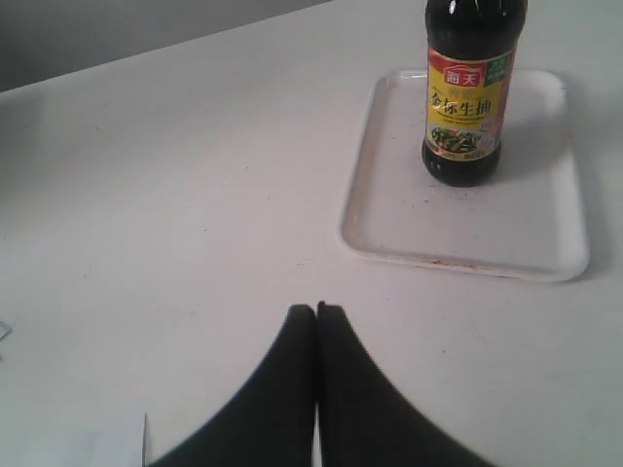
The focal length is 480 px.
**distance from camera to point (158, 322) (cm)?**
Estimated at 38.3 cm.

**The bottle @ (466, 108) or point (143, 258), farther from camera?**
I think point (143, 258).

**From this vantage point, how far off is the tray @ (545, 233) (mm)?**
The camera is 384 mm from the tray @ (545, 233).

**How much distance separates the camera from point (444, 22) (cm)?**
It's 31.4 cm away.

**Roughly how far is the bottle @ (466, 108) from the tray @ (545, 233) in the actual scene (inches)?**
It's about 4.8 in.

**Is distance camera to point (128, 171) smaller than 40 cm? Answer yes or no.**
No

